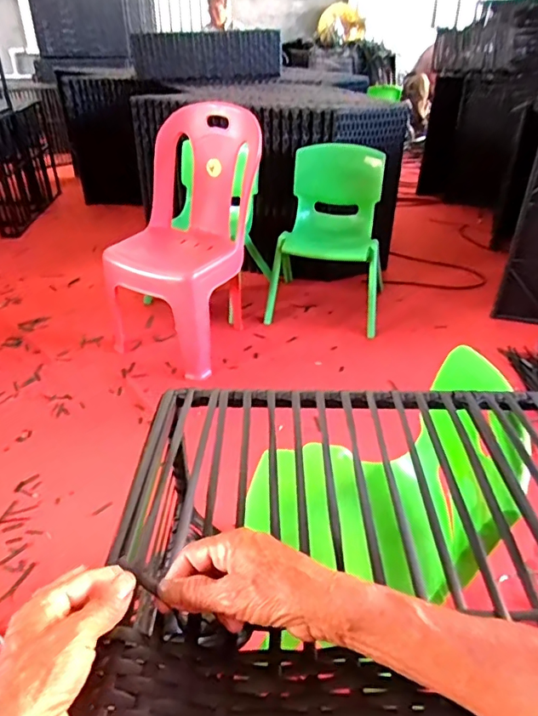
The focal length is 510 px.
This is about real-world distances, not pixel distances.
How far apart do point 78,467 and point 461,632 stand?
1.045m

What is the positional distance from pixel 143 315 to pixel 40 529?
836 millimetres

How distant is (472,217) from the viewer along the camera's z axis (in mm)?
2411

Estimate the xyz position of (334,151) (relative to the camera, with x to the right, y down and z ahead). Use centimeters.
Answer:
(20.3, -64.2, 158.7)

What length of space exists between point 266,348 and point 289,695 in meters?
1.304

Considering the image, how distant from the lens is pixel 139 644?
0.325 metres

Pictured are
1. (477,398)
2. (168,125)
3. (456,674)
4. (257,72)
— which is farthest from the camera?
(257,72)

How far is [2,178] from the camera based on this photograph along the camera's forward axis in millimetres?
2366

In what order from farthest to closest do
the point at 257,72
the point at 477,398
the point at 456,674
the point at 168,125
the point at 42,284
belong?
the point at 257,72 → the point at 42,284 → the point at 168,125 → the point at 477,398 → the point at 456,674

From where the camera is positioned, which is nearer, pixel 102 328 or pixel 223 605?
pixel 223 605

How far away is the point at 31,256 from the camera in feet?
7.164

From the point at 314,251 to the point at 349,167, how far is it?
0.280 metres

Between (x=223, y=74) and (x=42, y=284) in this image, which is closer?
(x=42, y=284)

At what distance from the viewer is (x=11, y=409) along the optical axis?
133.9 centimetres

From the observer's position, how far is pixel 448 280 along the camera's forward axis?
2.029 meters

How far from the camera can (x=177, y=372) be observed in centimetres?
148.9

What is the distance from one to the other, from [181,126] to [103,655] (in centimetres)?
142.0

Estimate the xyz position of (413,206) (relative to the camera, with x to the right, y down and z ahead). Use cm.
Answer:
(71.2, -75.0, 251.7)

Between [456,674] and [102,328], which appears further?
[102,328]

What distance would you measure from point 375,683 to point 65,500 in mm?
932

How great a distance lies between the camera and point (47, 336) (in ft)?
5.353

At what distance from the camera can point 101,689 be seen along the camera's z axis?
0.972 ft

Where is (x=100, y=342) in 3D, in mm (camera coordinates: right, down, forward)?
(-530, -49, 1600)
